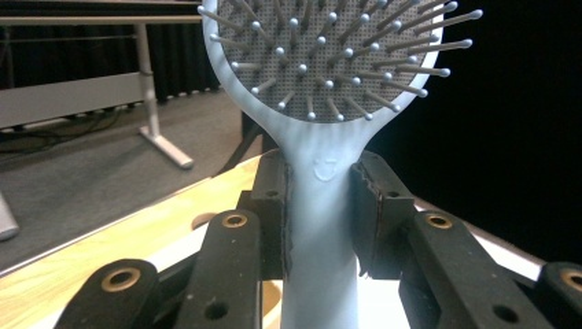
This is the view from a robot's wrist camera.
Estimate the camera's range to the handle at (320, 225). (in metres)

0.093 metres

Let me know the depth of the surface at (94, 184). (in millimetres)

1376 millimetres

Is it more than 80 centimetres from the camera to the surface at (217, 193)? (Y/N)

N

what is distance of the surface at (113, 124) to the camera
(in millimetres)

1839 millimetres

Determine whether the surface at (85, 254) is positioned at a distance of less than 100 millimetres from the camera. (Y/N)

N

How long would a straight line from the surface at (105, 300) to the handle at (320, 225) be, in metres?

0.059 metres

